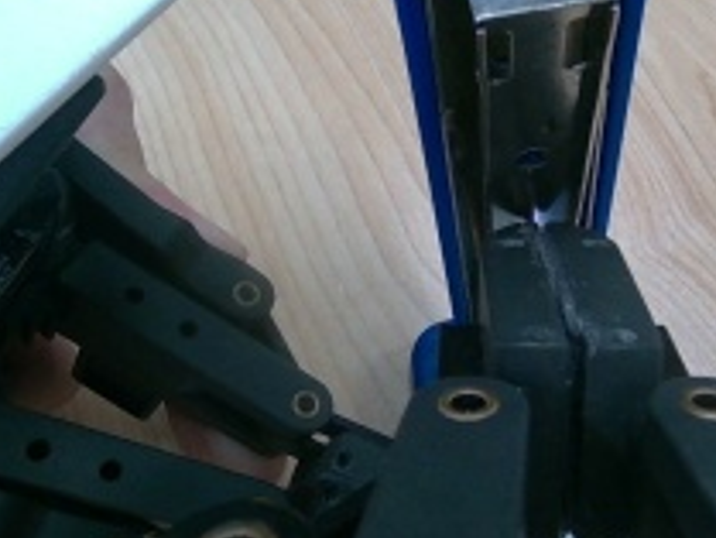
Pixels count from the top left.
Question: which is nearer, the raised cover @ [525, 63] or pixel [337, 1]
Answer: the raised cover @ [525, 63]

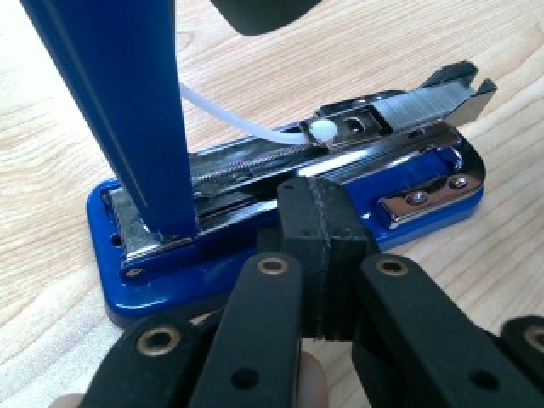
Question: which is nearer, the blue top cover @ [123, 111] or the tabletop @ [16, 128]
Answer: the blue top cover

